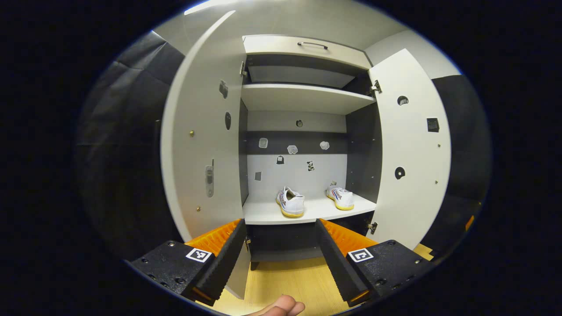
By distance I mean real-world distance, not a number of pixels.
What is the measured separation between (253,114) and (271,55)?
323mm

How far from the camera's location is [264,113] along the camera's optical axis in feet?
2.014

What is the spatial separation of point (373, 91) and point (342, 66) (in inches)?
6.21

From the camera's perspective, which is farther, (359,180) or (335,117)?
(335,117)

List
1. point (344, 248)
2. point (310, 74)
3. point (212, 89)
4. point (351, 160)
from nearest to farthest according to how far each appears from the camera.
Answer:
point (344, 248) → point (212, 89) → point (310, 74) → point (351, 160)

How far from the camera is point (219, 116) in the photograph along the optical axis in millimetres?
203

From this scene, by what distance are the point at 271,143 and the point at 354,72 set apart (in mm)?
521

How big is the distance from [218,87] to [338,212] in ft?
1.608

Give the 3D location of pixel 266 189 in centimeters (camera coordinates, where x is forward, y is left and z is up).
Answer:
(65.1, 6.6, -15.7)

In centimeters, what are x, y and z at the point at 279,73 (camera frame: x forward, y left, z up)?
(48.9, 0.5, 42.0)

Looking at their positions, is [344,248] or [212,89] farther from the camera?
[212,89]

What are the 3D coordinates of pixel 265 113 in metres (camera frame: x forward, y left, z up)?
(0.614, 0.066, 0.248)

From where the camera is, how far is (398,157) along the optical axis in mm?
300

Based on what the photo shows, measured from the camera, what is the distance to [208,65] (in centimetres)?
12.6

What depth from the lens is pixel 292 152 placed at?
646 millimetres

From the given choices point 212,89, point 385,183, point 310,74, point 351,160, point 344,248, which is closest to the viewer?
point 344,248

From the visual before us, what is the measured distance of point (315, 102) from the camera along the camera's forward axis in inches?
19.45

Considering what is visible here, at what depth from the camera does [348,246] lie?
80 mm

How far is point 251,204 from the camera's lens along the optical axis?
507 mm

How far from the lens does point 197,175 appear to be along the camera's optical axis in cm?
13.9

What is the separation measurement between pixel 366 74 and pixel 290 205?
615mm

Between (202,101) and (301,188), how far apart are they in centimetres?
61.2

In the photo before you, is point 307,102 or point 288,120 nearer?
point 307,102
